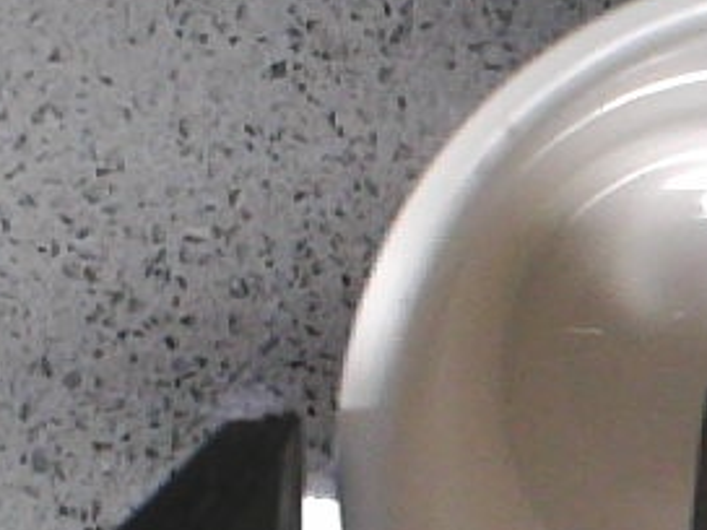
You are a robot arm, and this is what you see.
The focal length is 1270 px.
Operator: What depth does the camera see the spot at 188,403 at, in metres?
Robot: about 0.214 metres
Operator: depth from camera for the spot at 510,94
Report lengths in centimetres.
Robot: about 11.9 centimetres
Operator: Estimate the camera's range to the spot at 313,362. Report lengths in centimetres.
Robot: about 21.0 centimetres
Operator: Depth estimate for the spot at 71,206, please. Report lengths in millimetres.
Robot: about 218 millimetres
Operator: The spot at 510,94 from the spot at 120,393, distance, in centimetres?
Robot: about 11.6 centimetres
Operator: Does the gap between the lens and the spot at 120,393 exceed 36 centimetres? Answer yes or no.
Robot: no
